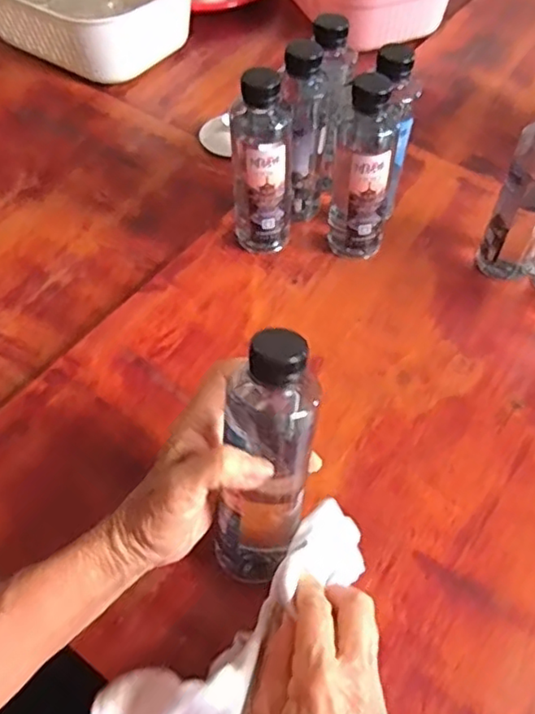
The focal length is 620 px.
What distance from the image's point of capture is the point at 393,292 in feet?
1.892

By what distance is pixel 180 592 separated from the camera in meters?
0.427

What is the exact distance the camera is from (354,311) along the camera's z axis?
564 mm

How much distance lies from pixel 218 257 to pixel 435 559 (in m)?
0.333

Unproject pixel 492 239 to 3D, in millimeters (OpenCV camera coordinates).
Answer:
(210, -110, 562)

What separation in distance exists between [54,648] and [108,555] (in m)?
0.060

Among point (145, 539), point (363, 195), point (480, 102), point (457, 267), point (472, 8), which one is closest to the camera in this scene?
point (145, 539)

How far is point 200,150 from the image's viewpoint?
728 mm

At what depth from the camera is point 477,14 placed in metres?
0.881

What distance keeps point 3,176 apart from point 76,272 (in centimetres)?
18.2

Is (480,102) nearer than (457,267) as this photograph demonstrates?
No

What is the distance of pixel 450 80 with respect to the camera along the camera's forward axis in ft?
2.527

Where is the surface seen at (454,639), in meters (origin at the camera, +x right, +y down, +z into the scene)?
(0.122, 0.182, 0.410)

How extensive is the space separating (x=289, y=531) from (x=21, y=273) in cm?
38.5

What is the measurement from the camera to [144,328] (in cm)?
55.4

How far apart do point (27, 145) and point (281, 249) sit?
352 millimetres

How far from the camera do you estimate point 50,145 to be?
72.8 cm

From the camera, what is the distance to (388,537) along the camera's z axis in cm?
44.9

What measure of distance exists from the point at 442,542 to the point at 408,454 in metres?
0.070

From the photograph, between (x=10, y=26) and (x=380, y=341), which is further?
(x=10, y=26)

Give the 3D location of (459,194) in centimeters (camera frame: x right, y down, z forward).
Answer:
(20.9, -17.7, 65.4)

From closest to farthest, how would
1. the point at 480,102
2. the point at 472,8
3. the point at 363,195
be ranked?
1. the point at 363,195
2. the point at 480,102
3. the point at 472,8
